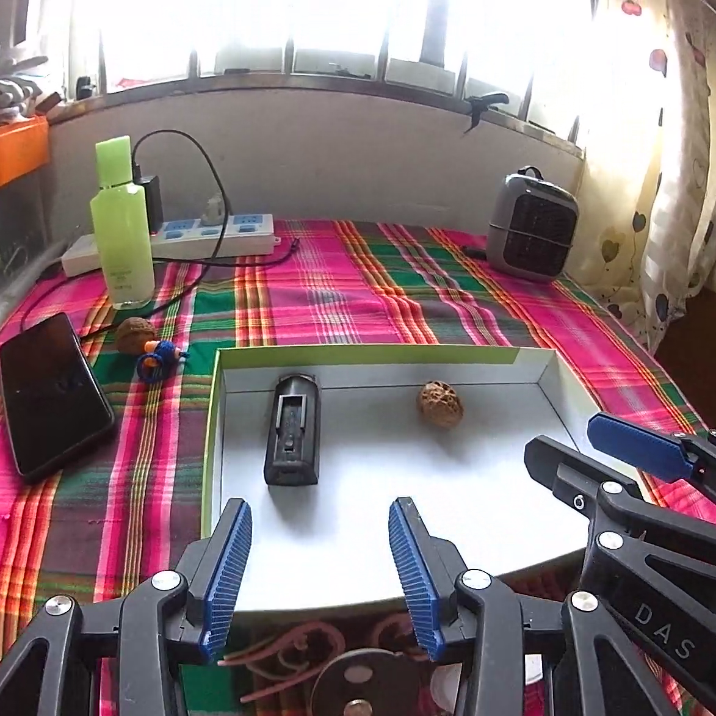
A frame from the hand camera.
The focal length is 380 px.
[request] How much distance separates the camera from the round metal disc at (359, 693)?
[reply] around 10.8 cm
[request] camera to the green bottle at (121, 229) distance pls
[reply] around 24.9 cm
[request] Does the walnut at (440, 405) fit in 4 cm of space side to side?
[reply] yep
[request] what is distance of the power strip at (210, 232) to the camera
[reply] around 37.4 cm
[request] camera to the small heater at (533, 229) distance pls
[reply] around 36.2 cm
